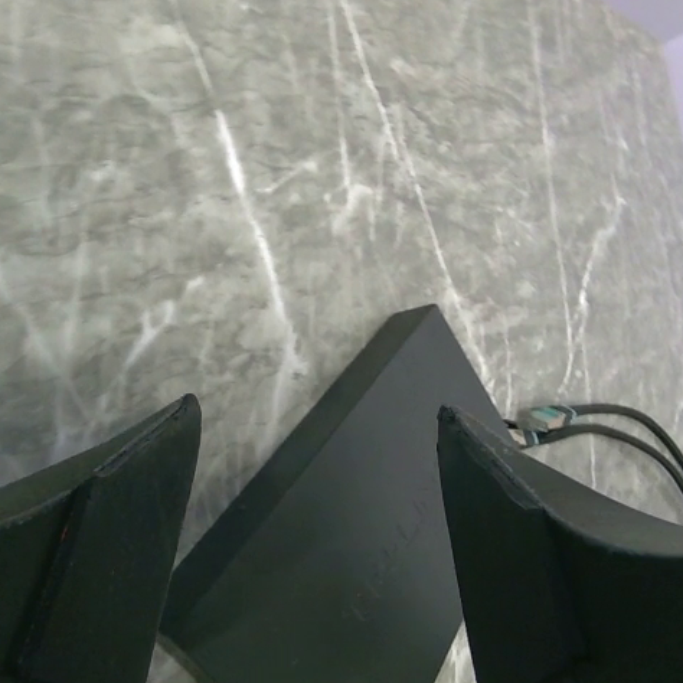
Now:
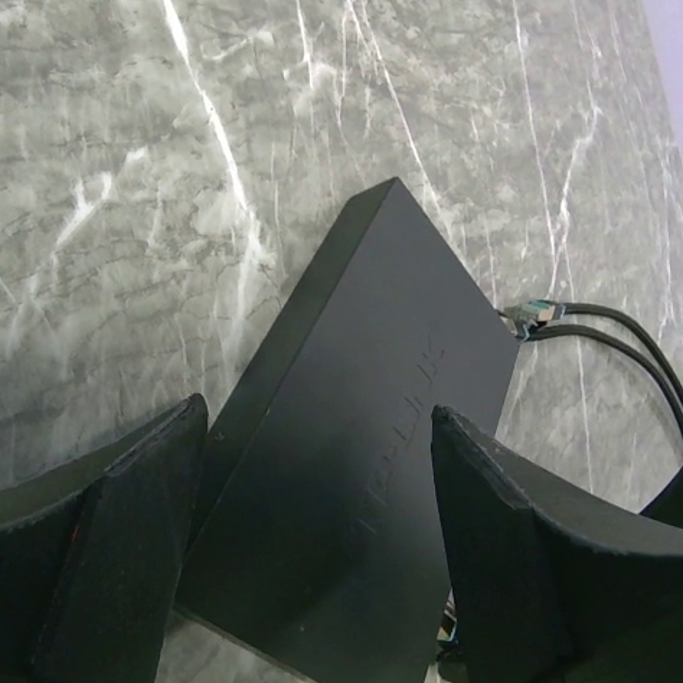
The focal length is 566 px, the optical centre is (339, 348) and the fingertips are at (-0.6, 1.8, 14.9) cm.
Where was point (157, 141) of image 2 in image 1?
[213, 269]
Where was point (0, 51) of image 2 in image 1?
[92, 204]
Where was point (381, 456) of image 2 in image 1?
[382, 550]
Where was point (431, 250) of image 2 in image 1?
[453, 365]
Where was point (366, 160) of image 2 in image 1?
[395, 270]
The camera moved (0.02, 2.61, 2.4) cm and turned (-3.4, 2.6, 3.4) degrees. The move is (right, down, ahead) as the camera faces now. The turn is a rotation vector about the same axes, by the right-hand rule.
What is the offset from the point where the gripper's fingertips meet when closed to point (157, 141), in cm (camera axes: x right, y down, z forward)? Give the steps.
In image 1: (213, 269)
Lens distortion: small
Without the rotation = (213, 269) rotated by (3.4, -2.6, -3.4) degrees = (179, 242)
Parallax in y = 242 - 141 = 101 px
Pixels from centre = 242 - 348 = -106 px
Depth = (focal length * move down - pixels from centre * move ahead) / parallax = (566 * 2.61 - (-106) * 2.4) / 101 = (1477.26 - (-254.4)) / 101 = 1731.66 / 101 = 17.1 cm
Right of the camera = (x - centre x) * depth / focal length = (157 - 339) * 17.1 / 566 = -5.5 cm
Down from the camera = (y - centre y) * depth / focal length = (141 - 348) * 17.1 / 566 = -6.3 cm
From the fingertips = (right, down, depth) - fingertips = (-5.5, -6.3, 17.1) - (-0.6, 1.8, 14.9) = (-4.9, -8.1, 2.2) cm
Between the fingers? no
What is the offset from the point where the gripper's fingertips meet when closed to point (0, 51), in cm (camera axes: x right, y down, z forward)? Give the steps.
In image 1: (92, 204)
Lens distortion: small
Without the rotation = (92, 204) rotated by (3.4, -2.6, -3.4) degrees = (47, 180)
Parallax in y = 180 - 51 = 129 px
Pixels from centre = 180 - 348 = -168 px
Depth = (focal length * move down - pixels from centre * move ahead) / parallax = (566 * 2.61 - (-168) * 2.4) / 129 = (1477.26 - (-403.2)) / 129 = 1880.46 / 129 = 14.6 cm
Right of the camera: about -8.9 cm
Down from the camera: about -7.8 cm
From the fingertips = (right, down, depth) - fingertips = (-8.9, -7.8, 14.6) - (-0.6, 1.8, 14.9) = (-8.3, -9.6, -0.3) cm
Between the fingers? no
